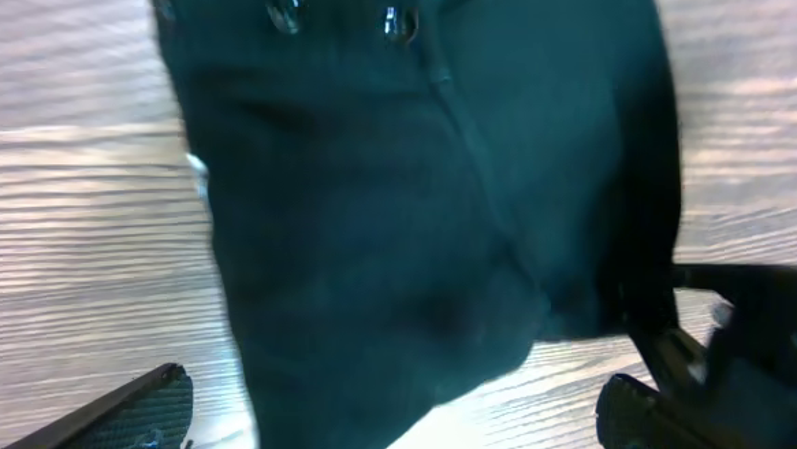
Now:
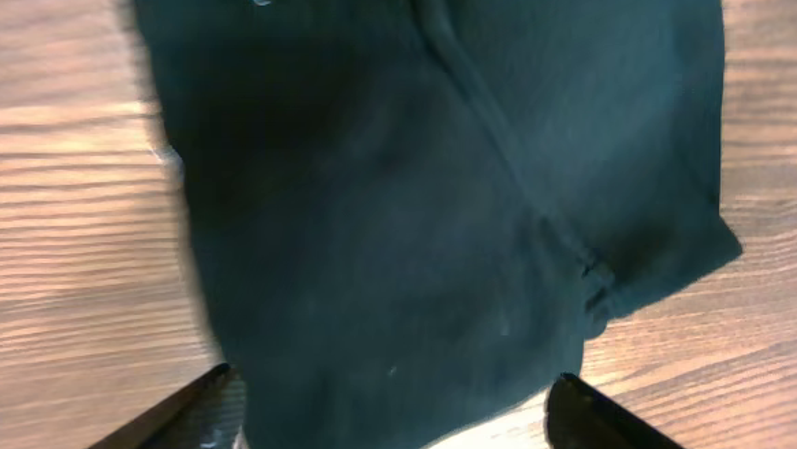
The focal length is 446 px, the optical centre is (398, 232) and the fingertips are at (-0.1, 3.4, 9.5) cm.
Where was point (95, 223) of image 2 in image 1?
[109, 226]
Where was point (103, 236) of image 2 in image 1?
[115, 236]
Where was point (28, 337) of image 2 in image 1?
[49, 322]
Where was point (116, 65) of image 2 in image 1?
[131, 90]
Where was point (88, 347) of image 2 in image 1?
[102, 331]
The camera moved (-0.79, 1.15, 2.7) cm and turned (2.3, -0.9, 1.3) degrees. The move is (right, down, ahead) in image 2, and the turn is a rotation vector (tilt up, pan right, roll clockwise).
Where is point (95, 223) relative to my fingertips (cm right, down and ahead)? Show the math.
Match in image 1: (109, 226)
Lens distortion: small
Without the rotation = (109, 226) rotated by (-2.3, 0.9, -1.3) degrees = (119, 250)
Parallax in y = 250 - 223 = 27 px
Pixels from centre = 250 - 232 = 18 px
Depth = (focal length * move down - pixels from centre * move ahead) / parallax = (446 * 1.15 - 18 * 2.7) / 27 = (512.9 - 48.6) / 27 = 464.3 / 27 = 17.2 cm
Right of the camera = (x - centre x) * depth / focal length = (95 - 398) * 17.2 / 446 = -11.7 cm
Down from the camera = (y - centre y) * depth / focal length = (223 - 232) * 17.2 / 446 = -0.3 cm
From the fingertips = (right, down, depth) - fingertips = (-11.7, -0.3, 17.2) - (-0.1, 3.4, 9.5) = (-11.6, -3.7, 7.7) cm
Would closing now pinch that exact spot? no
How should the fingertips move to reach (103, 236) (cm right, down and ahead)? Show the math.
Match in image 1: (115, 236)
Lens distortion: small
Without the rotation = (115, 236) rotated by (-2.3, 0.9, -1.3) degrees = (125, 260)
Parallax in y = 260 - 236 = 24 px
Pixels from centre = 260 - 232 = 28 px
Depth = (focal length * move down - pixels from centre * move ahead) / parallax = (446 * 1.15 - 28 * 2.7) / 24 = (512.9 - 75.6) / 24 = 437.3 / 24 = 18.2 cm
Right of the camera: about -12.2 cm
Down from the camera: about 0.1 cm
From the fingertips = (right, down, depth) - fingertips = (-12.2, 0.1, 18.2) - (-0.1, 3.4, 9.5) = (-12.1, -3.3, 8.7) cm
Would closing now pinch that exact spot? no
